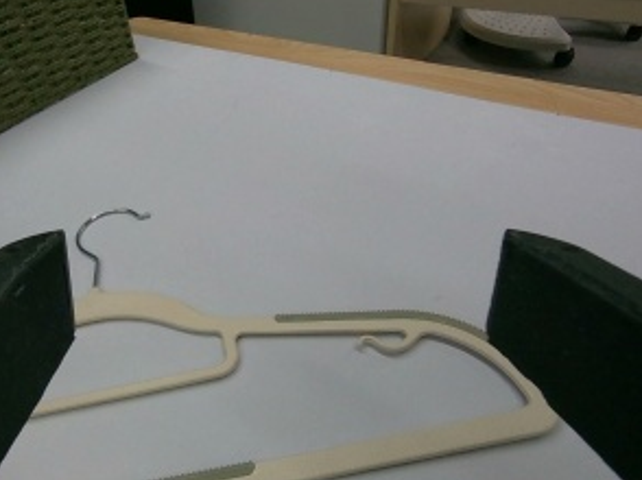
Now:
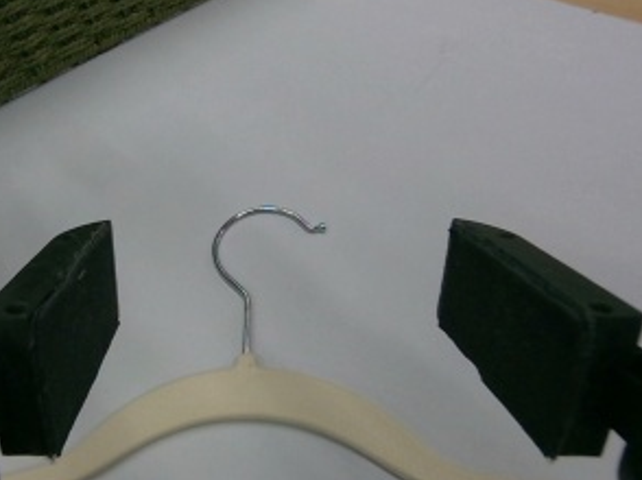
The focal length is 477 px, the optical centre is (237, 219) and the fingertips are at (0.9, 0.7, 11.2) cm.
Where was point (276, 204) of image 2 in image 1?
[118, 207]
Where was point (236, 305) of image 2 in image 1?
[91, 265]
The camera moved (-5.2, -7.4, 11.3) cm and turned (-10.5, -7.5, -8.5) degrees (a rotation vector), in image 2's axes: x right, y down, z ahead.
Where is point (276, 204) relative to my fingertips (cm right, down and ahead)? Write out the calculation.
Same point in image 1: (118, 207)
Lens distortion: small
Without the rotation = (118, 207) rotated by (10.5, 7.5, 8.5) degrees = (190, 107)
Disparity in y = 107 - 204 = -97 px
Pixels from centre = 107 - 219 = -112 px
Depth = (focal length × move down - pixels from centre × move ahead) / disparity = (477 × (-7.4) - (-112) × 11.3) / (-97) = (-3529.8 - (-1265.6)) / (-97) = -2264.2 / (-97) = 23.3 cm
Right of the camera = (x - centre x) × depth / focal length = (276 - 237) × 23.3 / 477 = 1.9 cm
Down from the camera = (y - centre y) × depth / focal length = (204 - 219) × 23.3 / 477 = -0.7 cm
Offset = (right, down, depth) - fingertips = (1.9, -0.7, 23.3) - (0.9, 0.7, 11.2) = (1.0, -1.4, 12.1) cm
Would closing now pinch that exact spot? no
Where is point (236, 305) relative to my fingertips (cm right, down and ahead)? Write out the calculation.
Same point in image 1: (91, 265)
Lens distortion: small
Without the rotation = (91, 265) rotated by (10.5, 7.5, 8.5) degrees = (158, 161)
Disparity in y = 161 - 305 = -144 px
Pixels from centre = 161 - 219 = -58 px
Depth = (focal length × move down - pixels from centre × move ahead) / disparity = (477 × (-7.4) - (-58) × 11.3) / (-144) = (-3529.8 - (-655.4)) / (-144) = -2874.4 / (-144) = 20.0 cm
Right of the camera = (x - centre x) × depth / focal length = (236 - 237) × 20.0 / 477 = 0.0 cm
Down from the camera = (y - centre y) × depth / focal length = (305 - 219) × 20.0 / 477 = 3.6 cm
Offset = (right, down, depth) - fingertips = (0.0, 3.6, 20.0) - (0.9, 0.7, 11.2) = (-0.9, 2.9, 8.8) cm
Would closing now pinch that exact spot? no
